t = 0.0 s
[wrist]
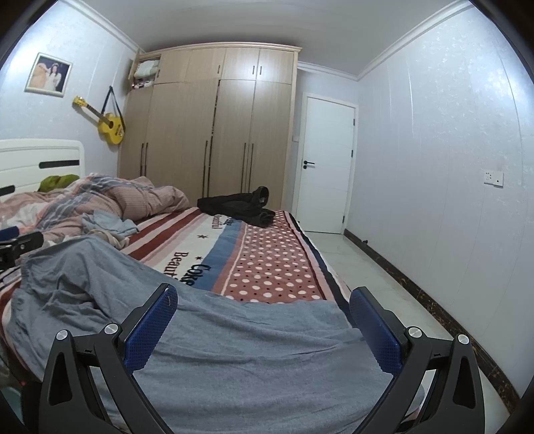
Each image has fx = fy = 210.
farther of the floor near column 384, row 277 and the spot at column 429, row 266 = The floor near column 384, row 277.
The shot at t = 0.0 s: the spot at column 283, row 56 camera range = 1.80 m.
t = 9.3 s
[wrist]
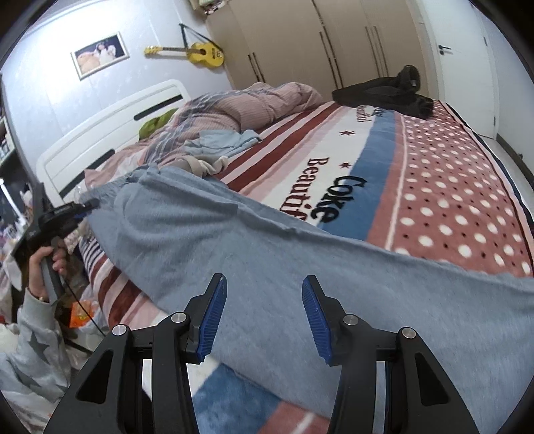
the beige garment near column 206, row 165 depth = 0.37 m.
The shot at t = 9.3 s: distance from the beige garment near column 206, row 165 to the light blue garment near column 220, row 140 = 0.50 m.
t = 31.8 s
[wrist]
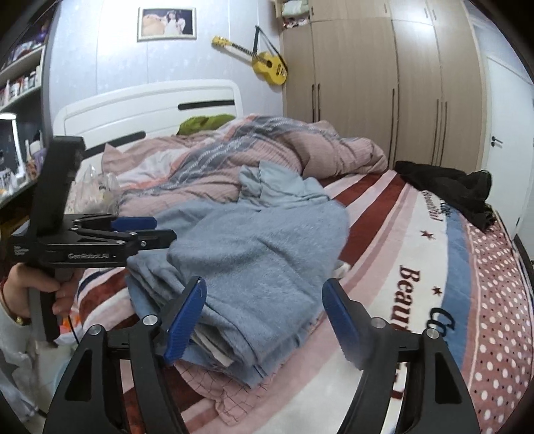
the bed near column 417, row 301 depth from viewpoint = 0.28 m.
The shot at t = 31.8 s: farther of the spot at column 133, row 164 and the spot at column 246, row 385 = The spot at column 133, row 164.
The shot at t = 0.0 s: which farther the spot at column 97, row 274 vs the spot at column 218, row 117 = The spot at column 218, row 117.
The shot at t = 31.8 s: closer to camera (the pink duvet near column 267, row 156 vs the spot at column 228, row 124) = The pink duvet near column 267, row 156.
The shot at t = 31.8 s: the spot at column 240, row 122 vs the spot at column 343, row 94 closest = The spot at column 240, row 122.
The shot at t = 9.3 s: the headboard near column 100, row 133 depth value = 1.05 m.
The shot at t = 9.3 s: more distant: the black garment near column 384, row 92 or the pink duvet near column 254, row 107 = The pink duvet.
